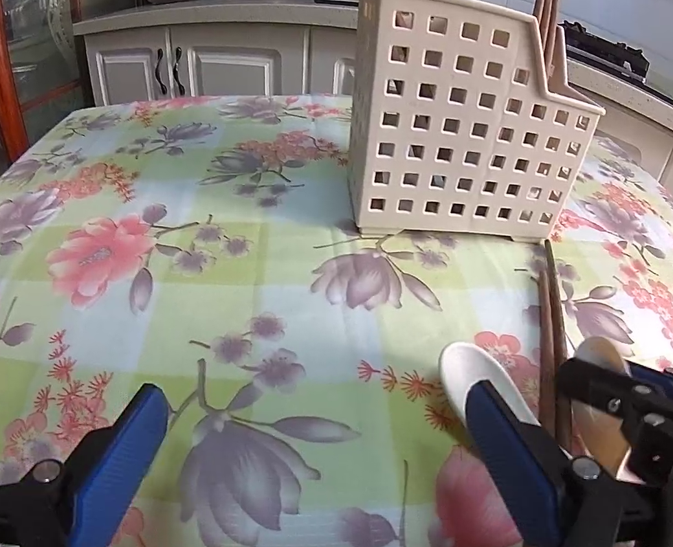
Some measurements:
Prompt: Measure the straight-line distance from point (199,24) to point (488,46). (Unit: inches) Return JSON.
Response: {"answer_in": 33.2}

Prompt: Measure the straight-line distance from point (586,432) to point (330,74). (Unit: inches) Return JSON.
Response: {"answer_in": 30.4}

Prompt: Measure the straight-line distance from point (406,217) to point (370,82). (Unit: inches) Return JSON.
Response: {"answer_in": 3.4}

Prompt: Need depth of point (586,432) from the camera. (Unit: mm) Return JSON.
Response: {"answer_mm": 141}

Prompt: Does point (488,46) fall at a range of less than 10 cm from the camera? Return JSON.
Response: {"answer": false}

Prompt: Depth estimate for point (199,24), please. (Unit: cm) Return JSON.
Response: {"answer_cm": 75.5}

